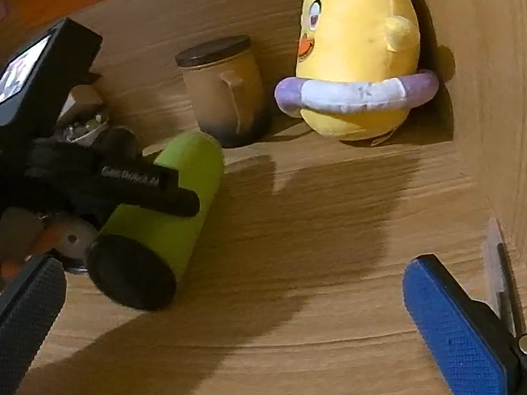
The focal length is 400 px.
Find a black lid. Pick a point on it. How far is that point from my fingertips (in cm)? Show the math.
Where the fingertips would meet: at (235, 259), depth ≈ 12.9 cm
Black lid: at (215, 49), depth ≈ 43.7 cm
Forward = object depth − fingertip depth = 43.7 − 12.9 = 30.8 cm
Right of the fingertips ≈ -1.9 cm
Down from the fingertips ≈ -14.6 cm
Distance = √(forward² + right² + down²) = √(30.8² + (-1.9)² + (-14.6)²) = 34.1 cm
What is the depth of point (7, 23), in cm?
54.7
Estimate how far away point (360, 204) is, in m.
0.315
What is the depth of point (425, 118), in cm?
40.3
